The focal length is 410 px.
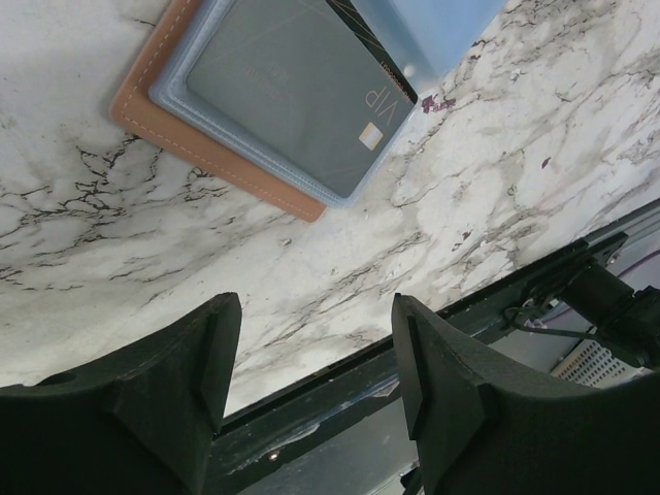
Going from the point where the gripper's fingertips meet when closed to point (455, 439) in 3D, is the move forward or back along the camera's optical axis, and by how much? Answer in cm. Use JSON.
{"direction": "back", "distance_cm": 6.9}

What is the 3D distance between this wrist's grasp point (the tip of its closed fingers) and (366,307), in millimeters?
154

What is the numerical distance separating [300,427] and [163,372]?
1.060 feet

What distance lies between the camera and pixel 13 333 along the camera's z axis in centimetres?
15.9

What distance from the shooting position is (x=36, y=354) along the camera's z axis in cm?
17.0

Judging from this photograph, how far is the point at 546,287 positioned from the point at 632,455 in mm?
496

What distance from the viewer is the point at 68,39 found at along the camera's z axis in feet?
0.361

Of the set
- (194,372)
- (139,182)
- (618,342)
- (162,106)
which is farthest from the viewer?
(618,342)

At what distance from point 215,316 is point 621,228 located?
58.3 centimetres

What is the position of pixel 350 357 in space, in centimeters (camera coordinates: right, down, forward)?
(1.4, 8.9, 34.3)

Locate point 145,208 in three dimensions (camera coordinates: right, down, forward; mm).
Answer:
(-72, -17, 154)

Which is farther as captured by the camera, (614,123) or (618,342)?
(618,342)

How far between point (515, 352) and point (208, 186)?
622 mm

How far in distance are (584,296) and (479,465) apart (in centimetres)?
50.2

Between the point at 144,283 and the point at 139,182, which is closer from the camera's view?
the point at 139,182

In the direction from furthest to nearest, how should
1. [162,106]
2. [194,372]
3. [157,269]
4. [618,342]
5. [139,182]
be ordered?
1. [618,342]
2. [157,269]
3. [139,182]
4. [162,106]
5. [194,372]

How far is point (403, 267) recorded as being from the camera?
0.289 meters

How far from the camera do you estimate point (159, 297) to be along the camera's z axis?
186mm

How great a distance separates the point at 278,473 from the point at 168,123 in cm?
40.4

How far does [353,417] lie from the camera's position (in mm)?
431

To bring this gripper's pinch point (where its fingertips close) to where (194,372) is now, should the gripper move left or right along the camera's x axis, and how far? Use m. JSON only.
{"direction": "left", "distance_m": 0.029}

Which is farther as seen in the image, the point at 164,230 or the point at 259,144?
the point at 164,230

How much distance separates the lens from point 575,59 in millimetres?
238

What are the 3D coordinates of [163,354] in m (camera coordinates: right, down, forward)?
(-0.038, 0.022, 0.089)

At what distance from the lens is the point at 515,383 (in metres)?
0.070

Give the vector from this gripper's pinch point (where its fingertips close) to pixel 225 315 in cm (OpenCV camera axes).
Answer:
(-2.8, 0.1, -1.8)

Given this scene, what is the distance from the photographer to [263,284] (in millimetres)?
220
